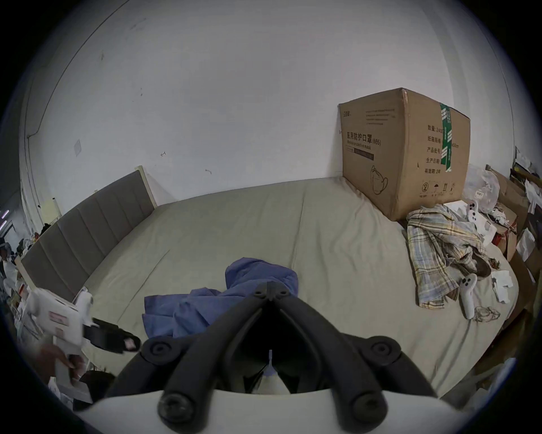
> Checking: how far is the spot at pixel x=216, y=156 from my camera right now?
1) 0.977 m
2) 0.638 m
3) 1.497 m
1
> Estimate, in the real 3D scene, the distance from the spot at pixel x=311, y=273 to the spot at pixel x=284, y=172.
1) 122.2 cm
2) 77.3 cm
2
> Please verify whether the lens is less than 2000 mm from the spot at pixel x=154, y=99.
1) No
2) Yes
2
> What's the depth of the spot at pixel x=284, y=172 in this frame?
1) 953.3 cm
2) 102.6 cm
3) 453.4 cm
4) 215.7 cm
2
